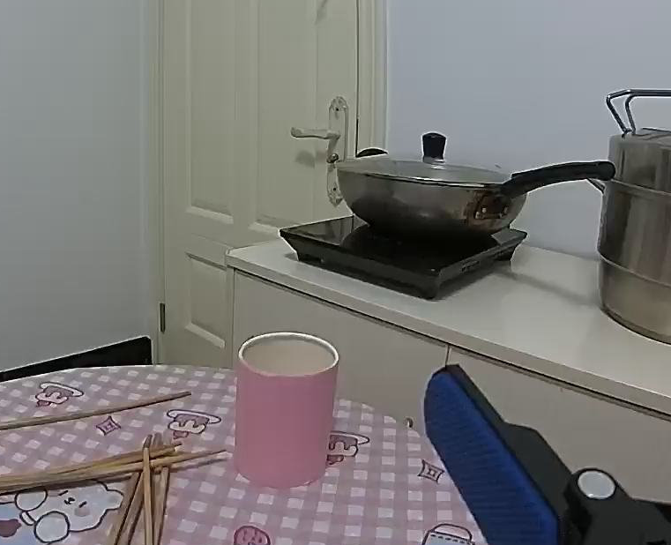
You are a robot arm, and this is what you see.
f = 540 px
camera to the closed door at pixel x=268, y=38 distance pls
about 136.3 cm
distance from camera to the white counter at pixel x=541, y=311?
about 67.8 cm
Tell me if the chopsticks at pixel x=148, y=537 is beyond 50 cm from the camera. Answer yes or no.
no
